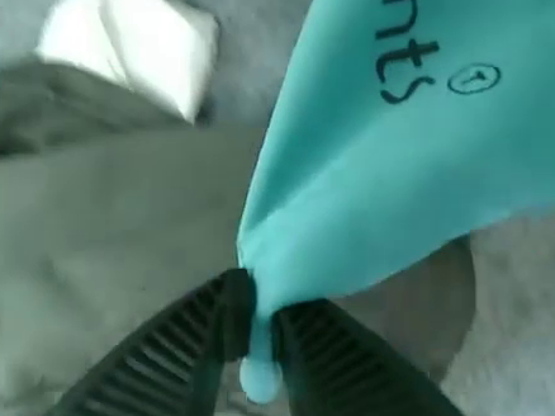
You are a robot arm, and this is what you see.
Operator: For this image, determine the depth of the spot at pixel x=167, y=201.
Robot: 0.18 metres or so.
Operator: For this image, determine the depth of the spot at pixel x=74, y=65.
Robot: 0.21 metres or so.
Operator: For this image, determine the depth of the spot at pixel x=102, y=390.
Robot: 0.09 metres or so.
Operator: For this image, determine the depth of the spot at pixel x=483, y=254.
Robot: 0.19 metres or so.
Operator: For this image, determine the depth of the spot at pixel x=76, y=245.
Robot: 0.18 metres or so.
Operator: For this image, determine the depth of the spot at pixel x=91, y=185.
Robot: 0.19 metres or so.
